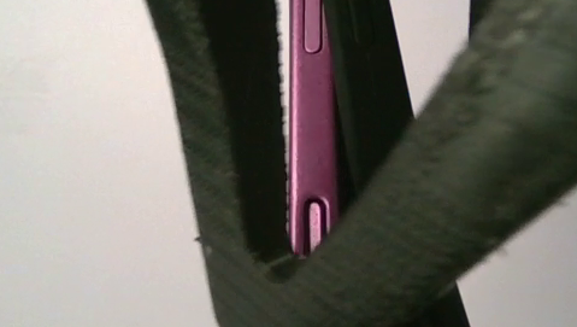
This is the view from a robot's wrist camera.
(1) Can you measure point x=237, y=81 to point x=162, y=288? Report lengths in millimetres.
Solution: 518 mm
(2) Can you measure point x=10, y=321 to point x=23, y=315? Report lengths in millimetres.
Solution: 19 mm
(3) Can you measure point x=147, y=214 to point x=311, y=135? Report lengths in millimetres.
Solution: 460 mm
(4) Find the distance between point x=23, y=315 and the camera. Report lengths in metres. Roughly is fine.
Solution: Looks like 0.57 m.
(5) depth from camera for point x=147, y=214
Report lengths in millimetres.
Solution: Around 521 mm.
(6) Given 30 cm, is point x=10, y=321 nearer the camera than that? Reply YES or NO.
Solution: NO
